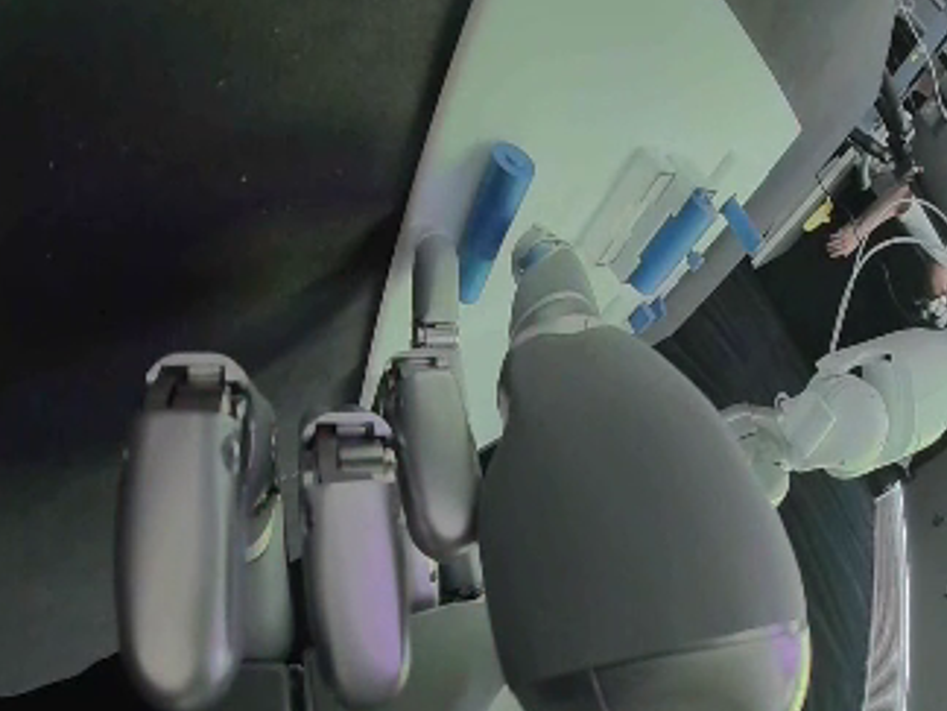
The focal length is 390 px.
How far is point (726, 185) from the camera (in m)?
0.247
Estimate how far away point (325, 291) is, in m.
0.114
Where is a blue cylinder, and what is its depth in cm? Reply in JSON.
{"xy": [676, 235], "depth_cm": 19.6}
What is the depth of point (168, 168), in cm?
5.7
